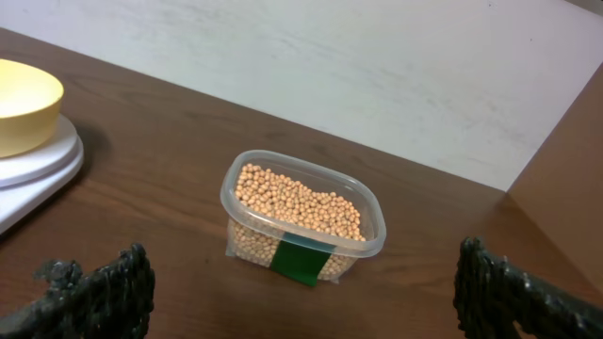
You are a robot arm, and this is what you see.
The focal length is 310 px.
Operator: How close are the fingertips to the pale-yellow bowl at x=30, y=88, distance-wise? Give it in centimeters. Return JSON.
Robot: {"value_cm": 35.1}
